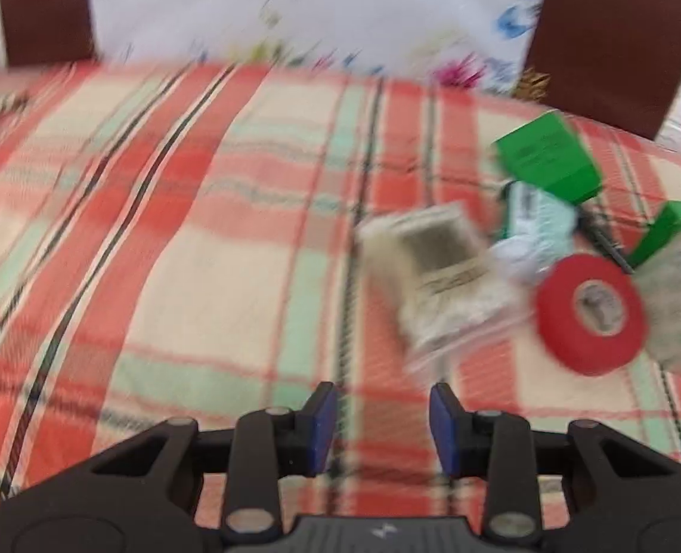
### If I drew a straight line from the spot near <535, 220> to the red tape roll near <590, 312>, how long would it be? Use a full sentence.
distance from the spot near <535, 220> to the red tape roll near <590, 312> is roughly 6.7 centimetres

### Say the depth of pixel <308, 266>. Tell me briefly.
Pixel <308, 266> has a depth from the camera of 23.8 centimetres.

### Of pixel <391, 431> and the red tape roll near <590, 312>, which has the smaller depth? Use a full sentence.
Of pixel <391, 431> and the red tape roll near <590, 312>, the one in front from the camera's view is pixel <391, 431>.

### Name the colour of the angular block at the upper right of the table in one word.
Green

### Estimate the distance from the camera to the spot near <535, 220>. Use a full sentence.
Measured from the camera, the spot near <535, 220> is 25.1 centimetres away.

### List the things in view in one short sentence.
A clear packet, a roll of tape, green blocks, a pale blue-and-white item and a dark pen-like object lie on a plaid cloth in front of a black gripper.

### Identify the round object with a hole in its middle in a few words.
A roll of red tape

